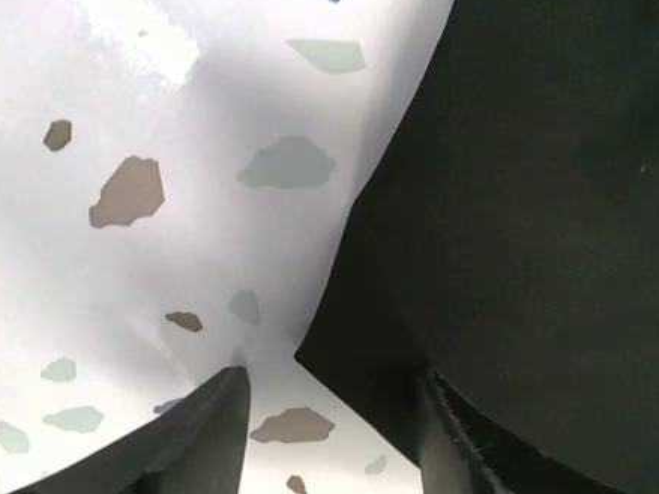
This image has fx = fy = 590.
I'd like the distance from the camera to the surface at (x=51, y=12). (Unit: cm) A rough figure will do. 11 cm.
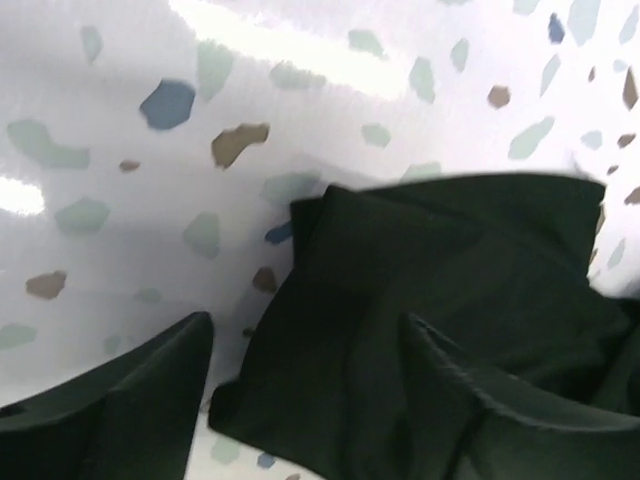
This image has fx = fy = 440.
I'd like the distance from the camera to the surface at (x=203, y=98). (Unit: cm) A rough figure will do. 13 cm.
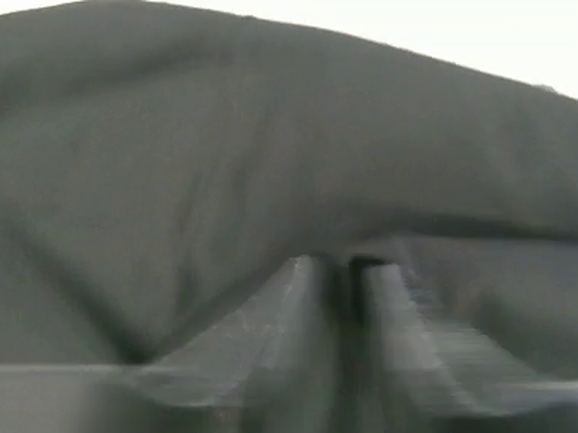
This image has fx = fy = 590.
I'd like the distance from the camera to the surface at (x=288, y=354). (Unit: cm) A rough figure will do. 11 cm.
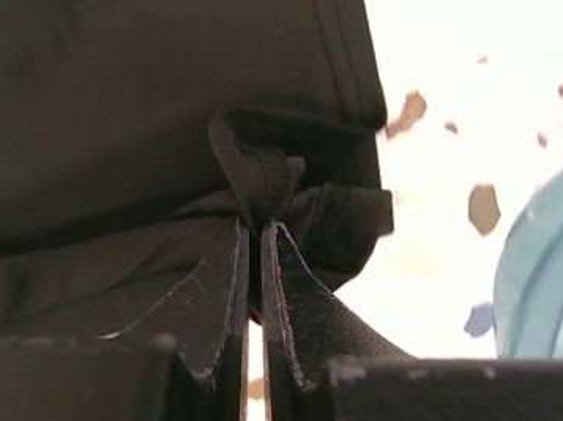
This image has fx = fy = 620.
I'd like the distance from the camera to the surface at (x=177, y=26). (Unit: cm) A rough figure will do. 20 cm.
